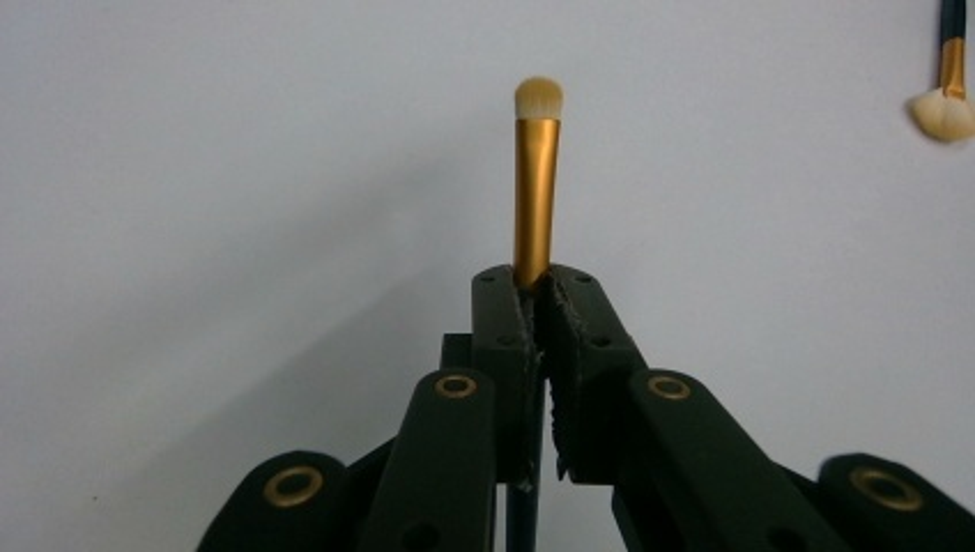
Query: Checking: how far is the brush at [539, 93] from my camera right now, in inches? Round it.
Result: Approximately 4 inches
